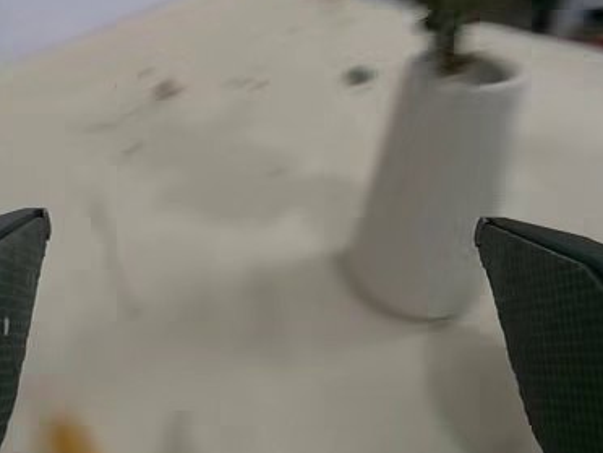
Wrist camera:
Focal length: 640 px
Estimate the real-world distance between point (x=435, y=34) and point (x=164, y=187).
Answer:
Roughly 23 cm.
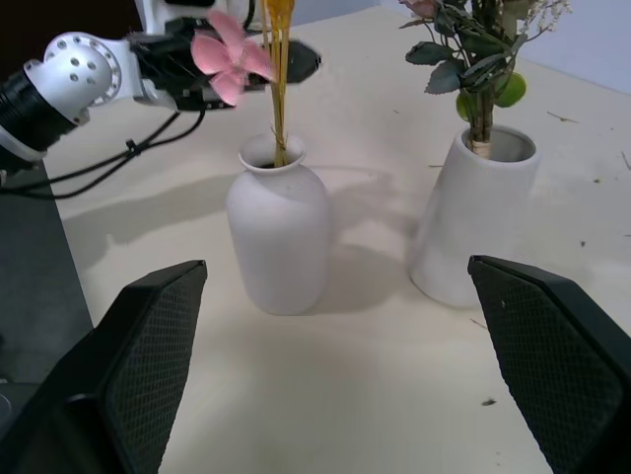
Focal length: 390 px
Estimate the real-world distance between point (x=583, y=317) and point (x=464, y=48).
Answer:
Roughly 22 cm.
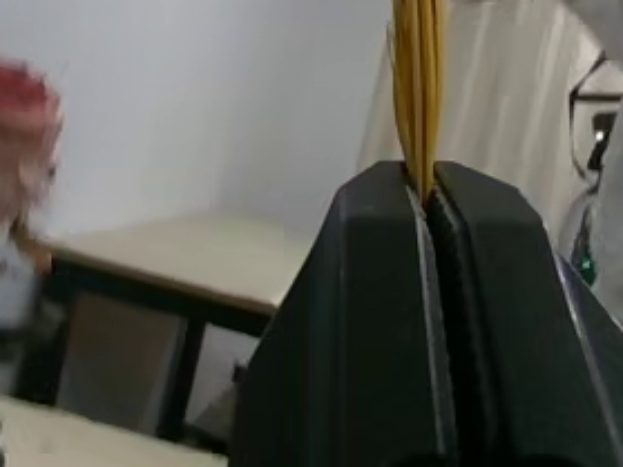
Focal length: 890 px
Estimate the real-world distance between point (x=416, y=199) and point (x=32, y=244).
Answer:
Roughly 14 cm.
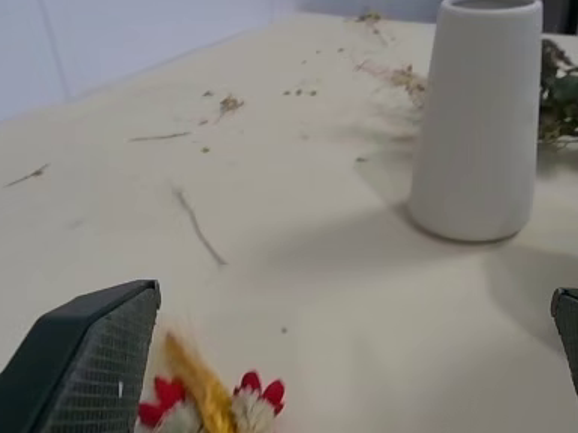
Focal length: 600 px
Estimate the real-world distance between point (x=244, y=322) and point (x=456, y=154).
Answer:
Roughly 15 cm.
